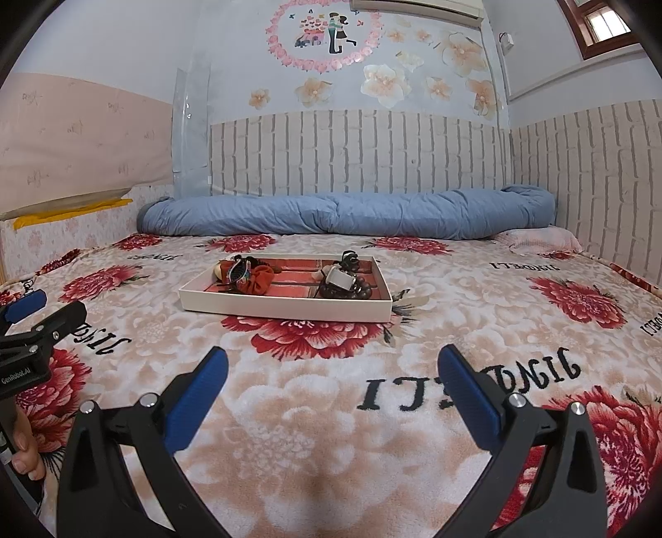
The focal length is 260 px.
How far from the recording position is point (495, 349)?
0.860ft

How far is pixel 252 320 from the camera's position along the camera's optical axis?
1.176 ft

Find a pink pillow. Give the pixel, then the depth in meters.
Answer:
[538,240], 0.755 meters

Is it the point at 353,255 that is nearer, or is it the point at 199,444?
the point at 199,444

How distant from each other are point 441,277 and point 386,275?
12.1 centimetres

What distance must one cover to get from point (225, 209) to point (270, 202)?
8.07 inches

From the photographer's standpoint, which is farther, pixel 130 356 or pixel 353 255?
pixel 353 255

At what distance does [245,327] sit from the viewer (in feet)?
1.109

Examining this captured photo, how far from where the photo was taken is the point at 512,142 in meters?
1.117

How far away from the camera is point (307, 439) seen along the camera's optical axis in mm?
165

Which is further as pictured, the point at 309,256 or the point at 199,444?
the point at 309,256

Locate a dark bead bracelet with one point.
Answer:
[347, 289]

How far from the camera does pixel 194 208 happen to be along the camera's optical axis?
3.350ft

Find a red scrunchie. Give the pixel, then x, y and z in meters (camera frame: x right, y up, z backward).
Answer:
[260, 279], at (-0.123, -0.014, -0.429)

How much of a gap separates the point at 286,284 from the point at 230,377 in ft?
0.865

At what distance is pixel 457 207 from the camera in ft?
2.999

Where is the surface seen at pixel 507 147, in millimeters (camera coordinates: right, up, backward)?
(1077, 762, -1157)

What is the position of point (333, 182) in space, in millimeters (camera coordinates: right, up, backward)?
(7, 486, -1343)

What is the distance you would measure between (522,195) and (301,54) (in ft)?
4.657

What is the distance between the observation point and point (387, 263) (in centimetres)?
62.8
